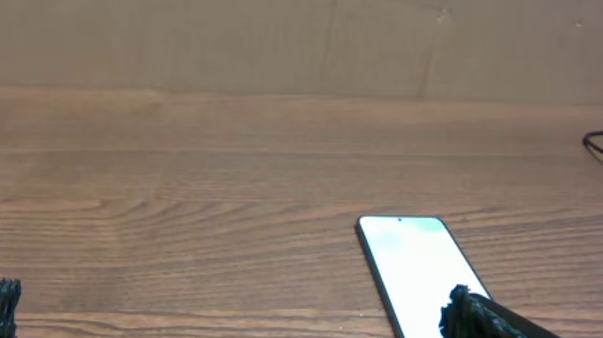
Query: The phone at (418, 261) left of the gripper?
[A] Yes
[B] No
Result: B
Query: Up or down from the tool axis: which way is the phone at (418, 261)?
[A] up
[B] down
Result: B
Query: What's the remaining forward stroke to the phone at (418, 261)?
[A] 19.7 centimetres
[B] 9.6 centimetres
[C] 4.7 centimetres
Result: A
